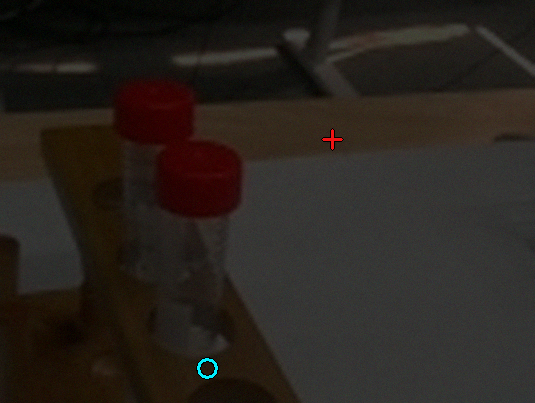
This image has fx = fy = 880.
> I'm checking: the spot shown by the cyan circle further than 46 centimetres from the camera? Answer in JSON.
{"result": false}
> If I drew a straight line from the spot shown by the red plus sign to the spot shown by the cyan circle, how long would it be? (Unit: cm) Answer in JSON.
{"result_cm": 34.3}
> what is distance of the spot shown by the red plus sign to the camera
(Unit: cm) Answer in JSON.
{"result_cm": 54.5}
